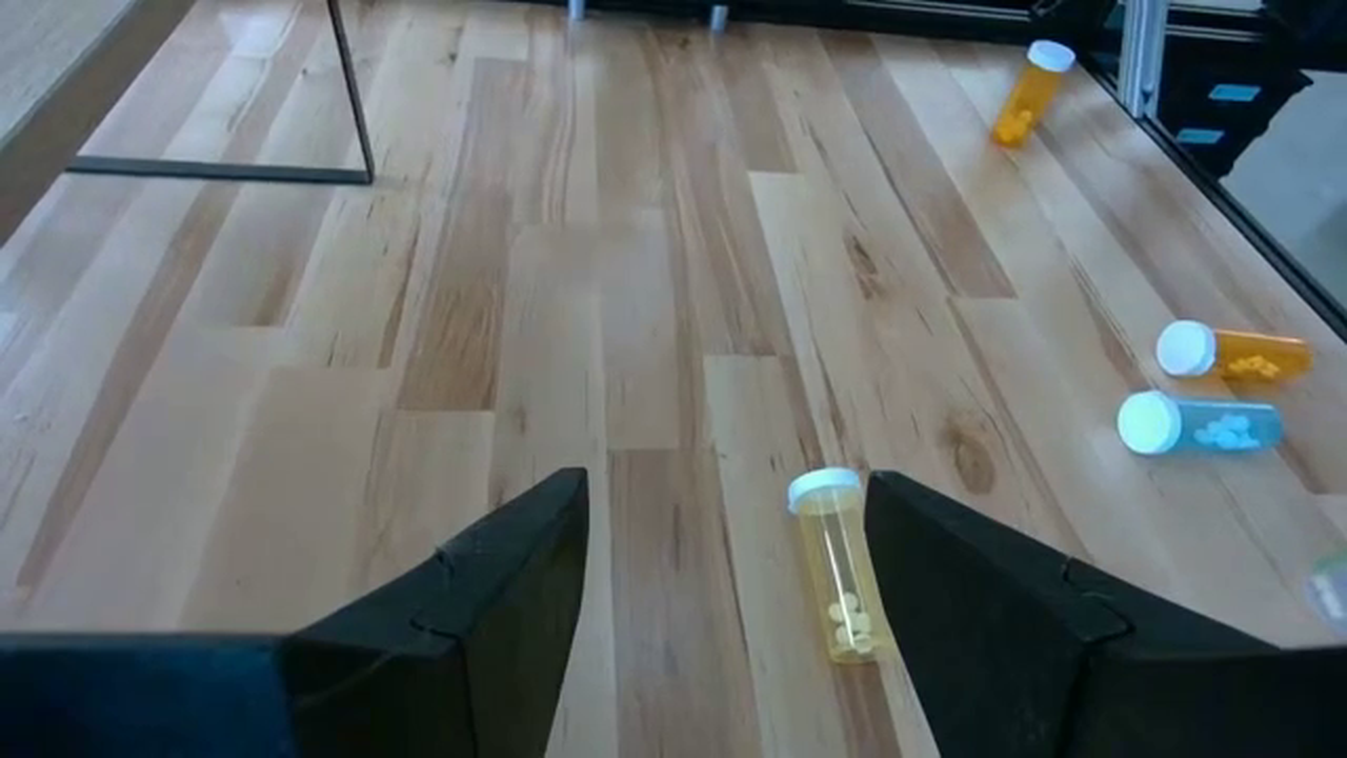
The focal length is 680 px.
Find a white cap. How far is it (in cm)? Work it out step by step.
Location: (1185, 346)
Opposite edges: (1185, 321), (1185, 375)
Apparent span = 375 - 321 = 54 px
Actual span: about 2.6 cm
Distance from the camera = focal length * actual span / apparent span = 680 * 2.6 / 54 = 32.7 cm
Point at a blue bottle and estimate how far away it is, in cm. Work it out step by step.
Location: (1167, 424)
Opposite edges: (1118, 423), (1280, 423)
Apparent span = 1280 - 1118 = 162 px
Actual span: about 6.9 cm
Distance from the camera = focal length * actual span / apparent span = 680 * 6.9 / 162 = 29.0 cm
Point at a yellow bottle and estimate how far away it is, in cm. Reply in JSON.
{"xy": [1049, 55], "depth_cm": 41.3}
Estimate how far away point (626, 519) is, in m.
0.249
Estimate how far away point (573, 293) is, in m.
0.318
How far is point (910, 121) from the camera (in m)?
0.461
